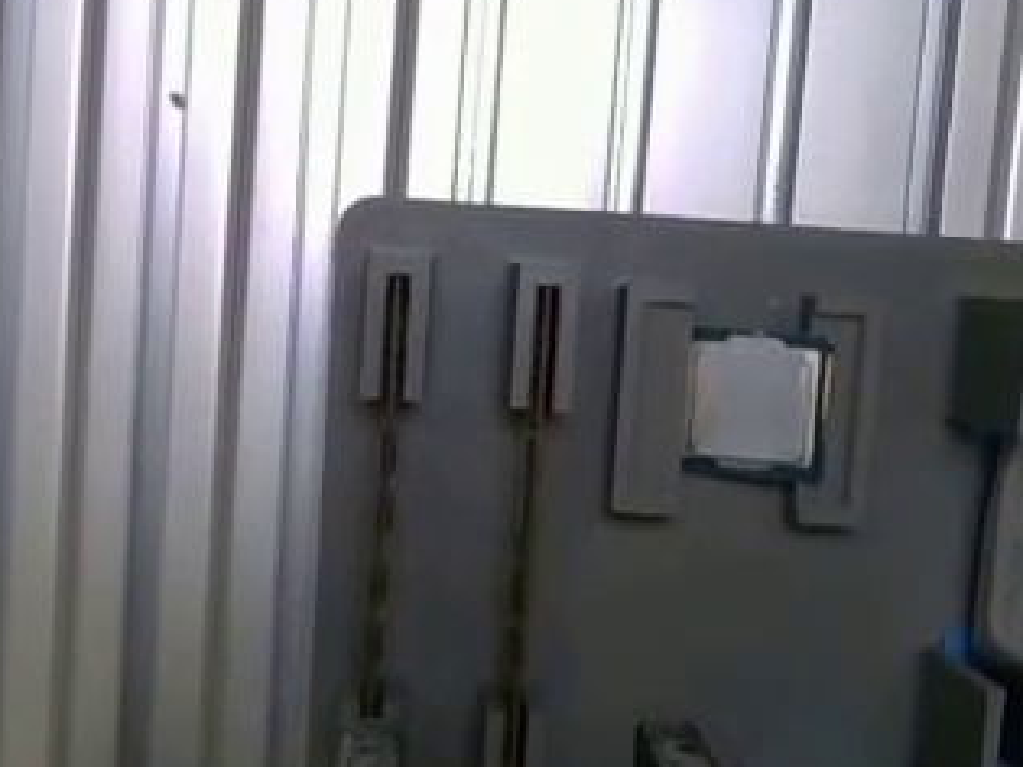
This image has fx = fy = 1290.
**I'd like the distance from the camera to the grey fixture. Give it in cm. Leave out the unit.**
33.6

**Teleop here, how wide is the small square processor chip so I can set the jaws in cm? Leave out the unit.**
3.4

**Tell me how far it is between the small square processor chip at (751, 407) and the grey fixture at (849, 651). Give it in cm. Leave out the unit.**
7.2

